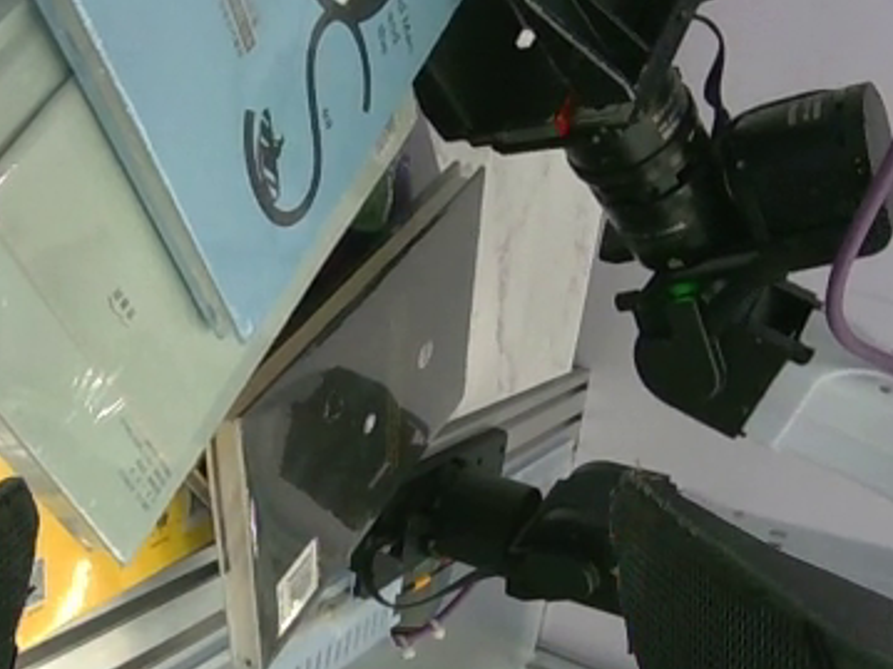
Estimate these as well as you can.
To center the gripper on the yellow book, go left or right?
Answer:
left
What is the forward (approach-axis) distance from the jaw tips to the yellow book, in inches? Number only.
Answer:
3.6
